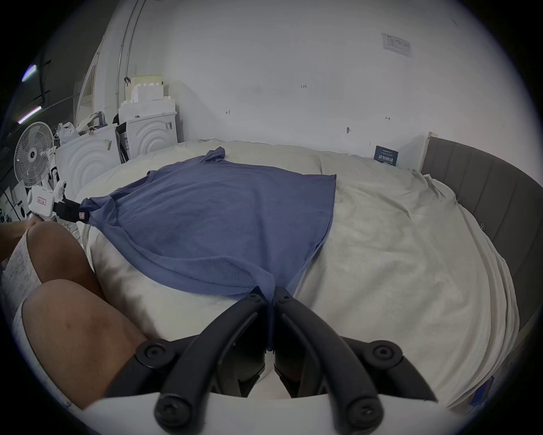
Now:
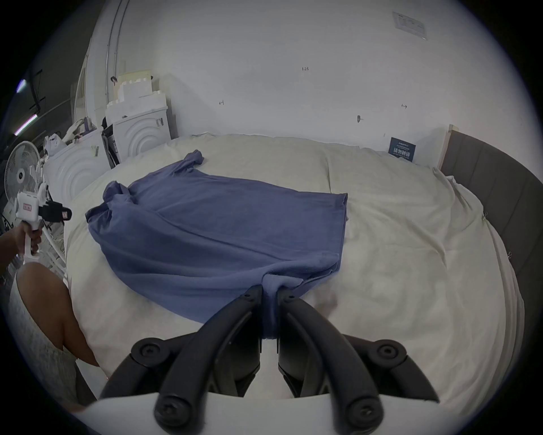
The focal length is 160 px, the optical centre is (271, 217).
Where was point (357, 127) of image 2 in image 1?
[345, 137]
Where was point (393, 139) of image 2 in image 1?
[378, 147]
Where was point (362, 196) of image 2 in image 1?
[345, 181]
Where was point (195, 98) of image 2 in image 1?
[203, 106]
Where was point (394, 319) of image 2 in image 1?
[372, 241]
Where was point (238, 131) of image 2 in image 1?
[242, 139]
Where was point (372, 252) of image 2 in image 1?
[353, 208]
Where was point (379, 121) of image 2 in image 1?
[365, 131]
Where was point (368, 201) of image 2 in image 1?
[350, 184]
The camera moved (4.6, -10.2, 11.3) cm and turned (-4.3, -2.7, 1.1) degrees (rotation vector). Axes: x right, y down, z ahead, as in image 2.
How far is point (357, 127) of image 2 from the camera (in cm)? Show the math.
In image 1: (345, 137)
Lens distortion: too large to triangulate
Depth: about 77.0 cm
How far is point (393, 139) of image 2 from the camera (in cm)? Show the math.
In image 1: (378, 147)
Lens distortion: too large to triangulate
Depth: about 70.5 cm
